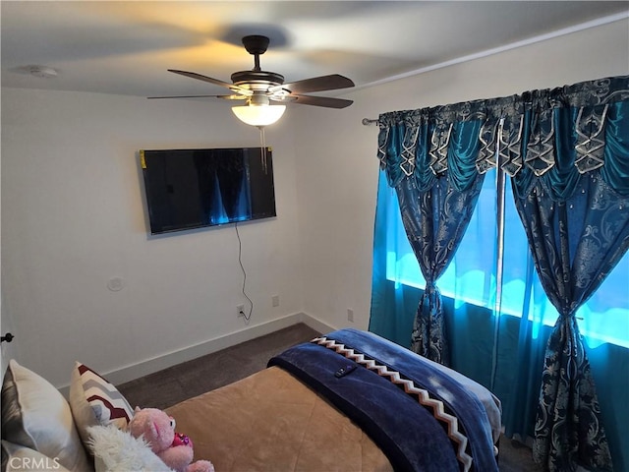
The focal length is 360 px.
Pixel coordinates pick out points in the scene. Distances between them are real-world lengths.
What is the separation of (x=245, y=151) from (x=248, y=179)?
0.85 ft

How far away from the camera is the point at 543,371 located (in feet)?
6.77

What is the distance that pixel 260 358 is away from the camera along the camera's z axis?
3453 millimetres

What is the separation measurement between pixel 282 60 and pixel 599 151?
1.71m

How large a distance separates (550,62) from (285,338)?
3.19 metres

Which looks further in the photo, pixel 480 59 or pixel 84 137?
pixel 84 137

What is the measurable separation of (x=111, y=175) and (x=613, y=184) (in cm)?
326

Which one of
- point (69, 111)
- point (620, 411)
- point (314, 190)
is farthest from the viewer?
point (314, 190)

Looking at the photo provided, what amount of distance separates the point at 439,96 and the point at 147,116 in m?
2.30

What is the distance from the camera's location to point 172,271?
3258mm

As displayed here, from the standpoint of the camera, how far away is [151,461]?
44.0 inches

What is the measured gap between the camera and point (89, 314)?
9.55 feet

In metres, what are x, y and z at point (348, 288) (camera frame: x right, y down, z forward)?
(0.33, 0.52, 3.54)

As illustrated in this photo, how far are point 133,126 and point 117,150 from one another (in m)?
0.24

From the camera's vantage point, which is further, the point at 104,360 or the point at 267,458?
the point at 104,360

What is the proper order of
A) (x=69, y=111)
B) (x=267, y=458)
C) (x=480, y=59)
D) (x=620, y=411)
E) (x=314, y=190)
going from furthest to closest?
1. (x=314, y=190)
2. (x=69, y=111)
3. (x=480, y=59)
4. (x=620, y=411)
5. (x=267, y=458)

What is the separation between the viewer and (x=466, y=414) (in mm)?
1629

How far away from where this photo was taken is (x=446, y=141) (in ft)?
7.80

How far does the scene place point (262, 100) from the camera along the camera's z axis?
1703mm

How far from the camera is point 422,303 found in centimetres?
272

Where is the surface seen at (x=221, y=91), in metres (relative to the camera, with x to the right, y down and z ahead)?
(-0.73, -1.14, 2.85)

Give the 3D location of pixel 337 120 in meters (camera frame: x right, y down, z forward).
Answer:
(0.21, -1.04, 3.27)

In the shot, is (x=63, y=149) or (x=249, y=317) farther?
(x=249, y=317)
